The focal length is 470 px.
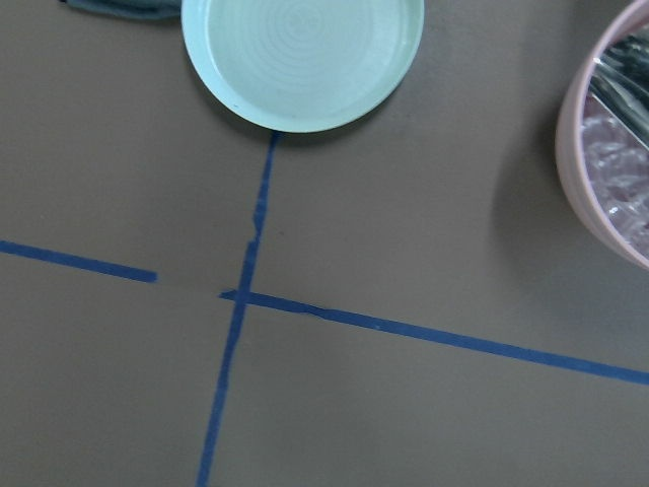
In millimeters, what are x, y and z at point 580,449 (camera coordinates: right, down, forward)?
(207, 169, 380)

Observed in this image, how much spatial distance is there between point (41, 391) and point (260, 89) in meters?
0.311

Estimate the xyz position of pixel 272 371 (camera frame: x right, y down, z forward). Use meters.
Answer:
(-0.044, 0.107, 0.386)

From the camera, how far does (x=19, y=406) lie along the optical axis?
39.5 cm

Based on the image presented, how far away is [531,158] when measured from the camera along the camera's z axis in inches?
14.83

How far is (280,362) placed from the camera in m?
0.386

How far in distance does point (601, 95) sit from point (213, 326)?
1.108 ft

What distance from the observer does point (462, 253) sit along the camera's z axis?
0.380 m

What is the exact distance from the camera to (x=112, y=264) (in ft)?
1.279

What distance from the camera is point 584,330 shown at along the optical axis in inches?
14.89

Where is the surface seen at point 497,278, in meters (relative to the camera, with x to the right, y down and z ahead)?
(0.139, 0.030, 0.379)

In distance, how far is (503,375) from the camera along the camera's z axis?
0.381 metres

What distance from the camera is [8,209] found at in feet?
1.285

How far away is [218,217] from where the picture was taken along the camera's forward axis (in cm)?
38.6

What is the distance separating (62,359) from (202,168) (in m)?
0.199

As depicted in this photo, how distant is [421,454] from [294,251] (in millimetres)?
196

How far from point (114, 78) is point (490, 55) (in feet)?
1.009

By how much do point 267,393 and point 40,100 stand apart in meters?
0.307
